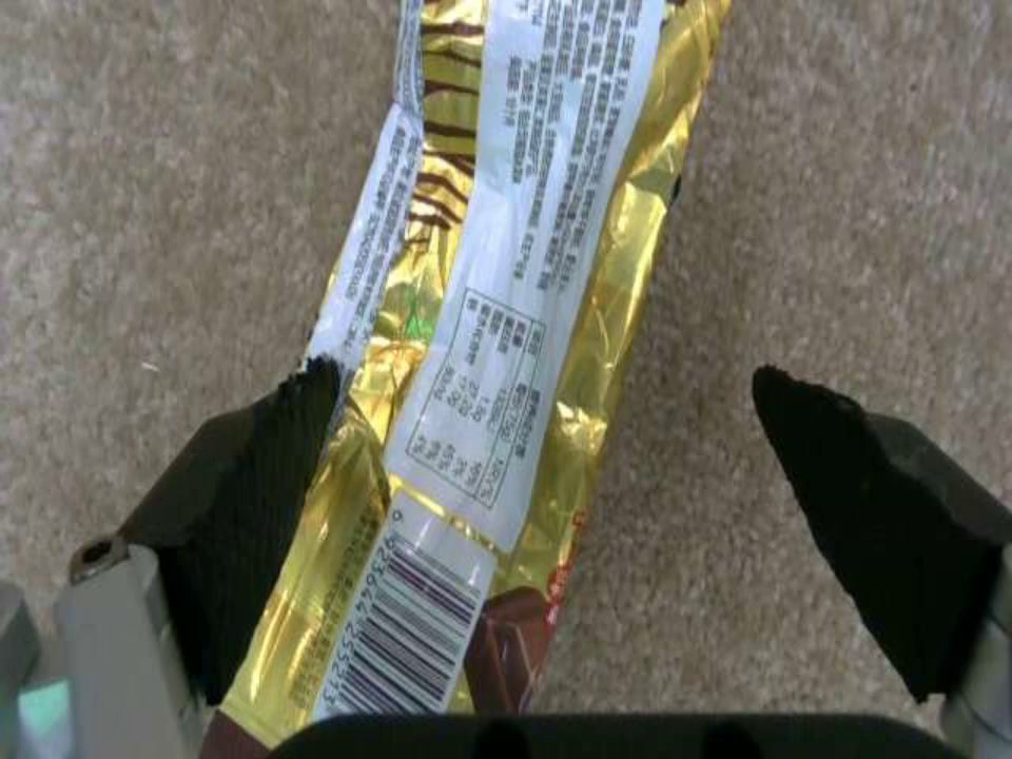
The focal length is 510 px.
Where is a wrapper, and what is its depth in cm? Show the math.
Position in the image: (543, 114)
Endpoints: (317, 323), (615, 405)
Size in the image = √((615 - 317)² + (405 - 323)²) = 309 px
Real size ≈ 7.1 cm
Distance = focal length × real size / size in the image = 510 × 7.1 / 309 = 11.7 cm
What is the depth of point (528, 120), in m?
0.115
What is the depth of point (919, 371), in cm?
14.1
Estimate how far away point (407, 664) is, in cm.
11.1
